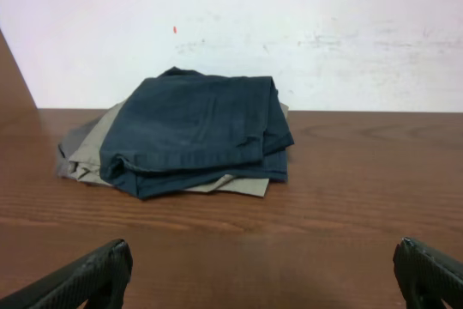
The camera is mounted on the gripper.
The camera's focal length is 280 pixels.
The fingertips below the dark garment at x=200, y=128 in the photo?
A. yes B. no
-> A
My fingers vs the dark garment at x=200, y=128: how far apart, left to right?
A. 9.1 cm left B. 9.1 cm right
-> A
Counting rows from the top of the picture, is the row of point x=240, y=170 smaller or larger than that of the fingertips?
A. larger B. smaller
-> B
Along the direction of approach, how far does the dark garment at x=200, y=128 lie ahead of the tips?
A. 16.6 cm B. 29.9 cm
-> B
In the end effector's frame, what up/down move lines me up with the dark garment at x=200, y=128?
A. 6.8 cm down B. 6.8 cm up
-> A
